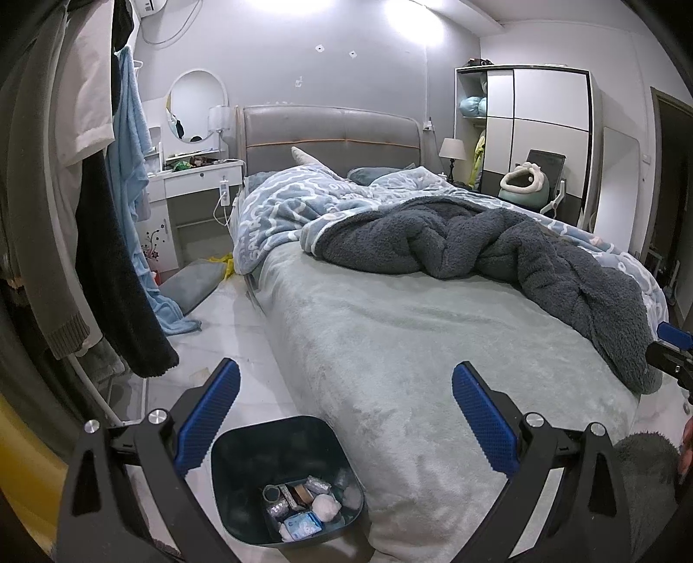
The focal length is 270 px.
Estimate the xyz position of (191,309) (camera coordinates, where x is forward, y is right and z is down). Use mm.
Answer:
(1188, -773, 118)

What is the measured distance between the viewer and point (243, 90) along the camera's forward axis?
1.378 m

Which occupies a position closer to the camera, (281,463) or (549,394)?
(549,394)

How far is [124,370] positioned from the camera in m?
0.738

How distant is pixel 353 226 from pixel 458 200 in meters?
0.344

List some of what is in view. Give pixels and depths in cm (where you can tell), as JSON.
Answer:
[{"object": "white dresser", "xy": [195, 190], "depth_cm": 129.3}, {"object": "dark grey fleece blanket", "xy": [497, 242], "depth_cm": 51.4}, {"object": "bed", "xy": [433, 346], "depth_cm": 36.7}, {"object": "dark blue-green trash bin", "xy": [243, 471], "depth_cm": 41.9}, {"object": "rack", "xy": [94, 389]}, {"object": "wardrobe", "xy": [541, 129], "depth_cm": 147.7}]

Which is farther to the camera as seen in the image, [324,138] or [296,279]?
[324,138]

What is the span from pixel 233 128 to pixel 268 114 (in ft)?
0.837

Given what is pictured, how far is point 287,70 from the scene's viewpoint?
1.437 metres

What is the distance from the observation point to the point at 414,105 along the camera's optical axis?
1.986 metres

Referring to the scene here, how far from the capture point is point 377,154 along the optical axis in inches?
74.02

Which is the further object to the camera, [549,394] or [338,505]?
[338,505]

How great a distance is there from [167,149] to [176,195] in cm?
43.1

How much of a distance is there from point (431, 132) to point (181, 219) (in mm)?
2303

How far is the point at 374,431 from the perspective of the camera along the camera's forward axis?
0.949 ft

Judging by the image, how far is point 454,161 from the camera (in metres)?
2.344

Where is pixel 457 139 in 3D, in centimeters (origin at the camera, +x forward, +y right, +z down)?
(232.3, 120.2, -155.3)

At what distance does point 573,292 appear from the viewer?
1.297 feet
